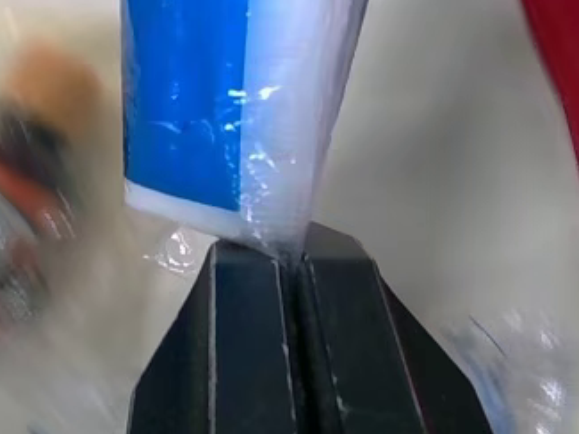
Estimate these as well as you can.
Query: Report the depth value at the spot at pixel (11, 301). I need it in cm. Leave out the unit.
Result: 12.8
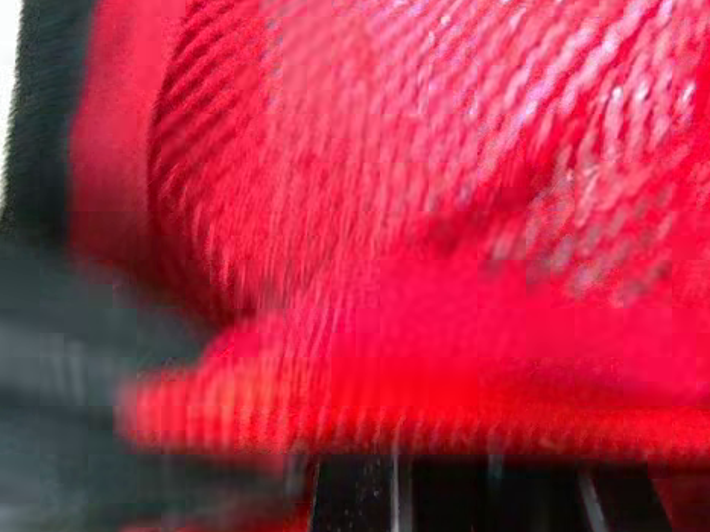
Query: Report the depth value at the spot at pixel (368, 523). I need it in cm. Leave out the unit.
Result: 5.9
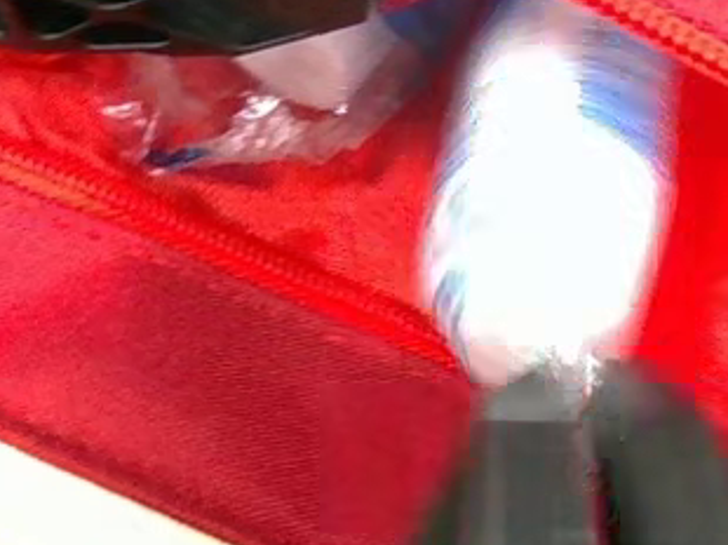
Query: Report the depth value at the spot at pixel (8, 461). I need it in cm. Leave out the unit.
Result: 14.1
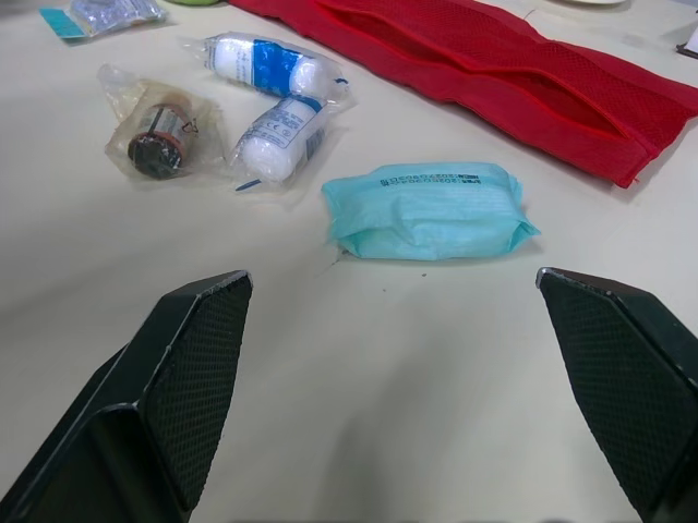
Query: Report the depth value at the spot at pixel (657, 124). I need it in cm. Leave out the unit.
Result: 31.0
